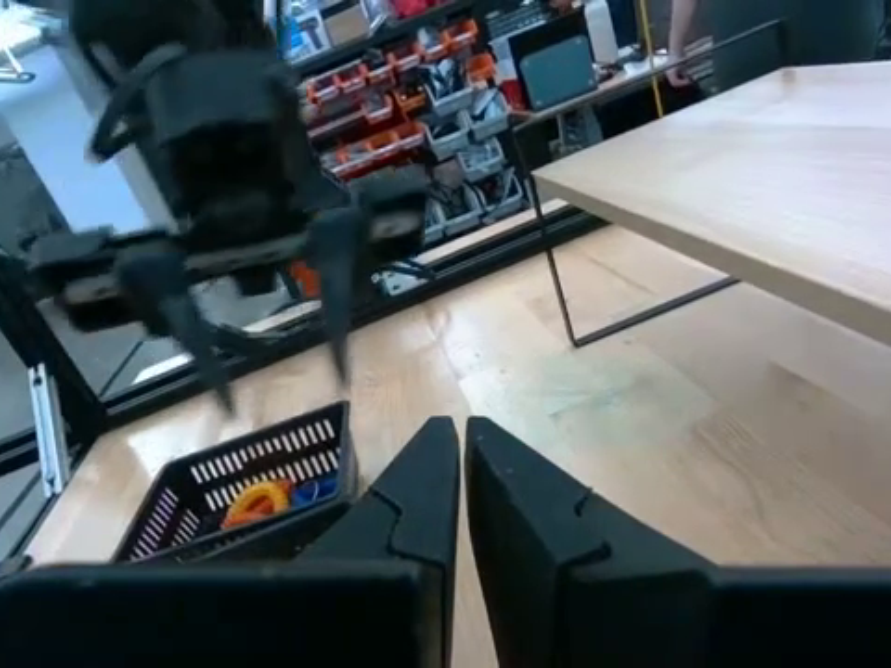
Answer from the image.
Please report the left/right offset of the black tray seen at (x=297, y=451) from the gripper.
86 mm left
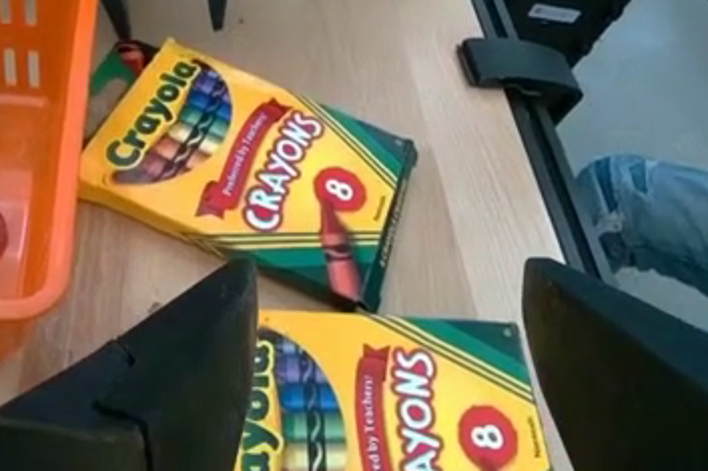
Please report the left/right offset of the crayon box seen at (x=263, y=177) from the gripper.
32 mm left
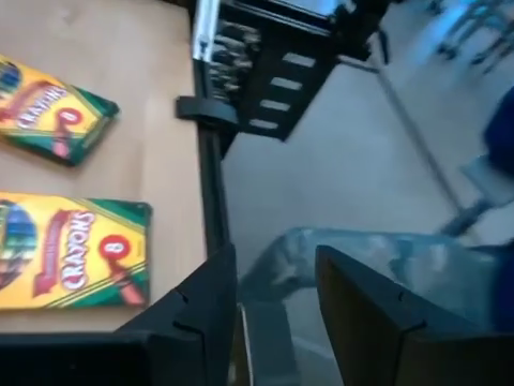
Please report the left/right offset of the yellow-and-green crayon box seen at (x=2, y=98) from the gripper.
179 mm left
